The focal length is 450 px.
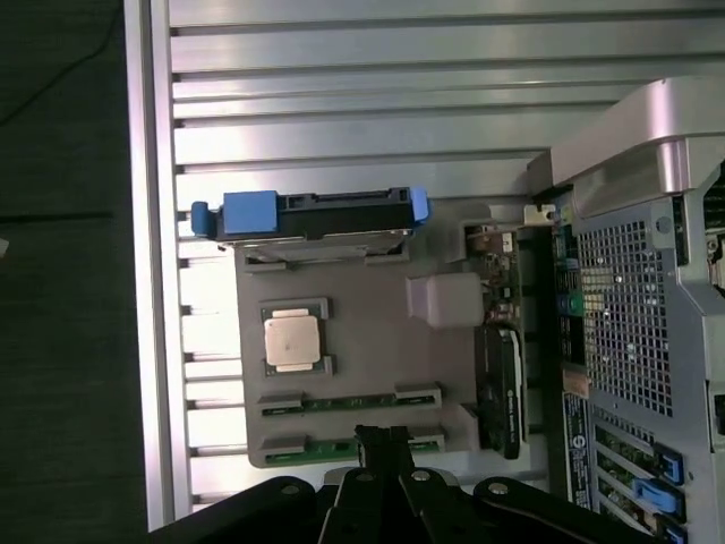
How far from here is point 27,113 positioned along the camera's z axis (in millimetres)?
1237

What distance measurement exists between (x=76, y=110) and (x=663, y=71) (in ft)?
4.565

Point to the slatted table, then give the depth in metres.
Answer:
(363, 141), 0.386 metres

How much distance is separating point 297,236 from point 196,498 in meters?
0.280

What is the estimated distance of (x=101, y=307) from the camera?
3.970ft

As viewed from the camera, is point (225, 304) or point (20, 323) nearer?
point (225, 304)

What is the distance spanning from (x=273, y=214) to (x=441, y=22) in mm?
283

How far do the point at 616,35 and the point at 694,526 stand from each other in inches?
15.19

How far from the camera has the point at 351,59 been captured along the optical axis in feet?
1.271

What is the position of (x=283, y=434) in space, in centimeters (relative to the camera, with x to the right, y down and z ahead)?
(-6.4, 13.0, 36.8)

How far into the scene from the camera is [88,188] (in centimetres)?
122.5

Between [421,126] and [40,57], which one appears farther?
[40,57]

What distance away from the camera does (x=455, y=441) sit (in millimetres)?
372

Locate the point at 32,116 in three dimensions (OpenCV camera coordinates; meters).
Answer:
(-0.924, -0.452, 1.237)

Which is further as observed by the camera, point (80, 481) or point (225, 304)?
point (80, 481)

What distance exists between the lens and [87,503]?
1192 millimetres

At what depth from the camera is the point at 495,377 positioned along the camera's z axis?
313 mm

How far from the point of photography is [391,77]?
0.388 meters
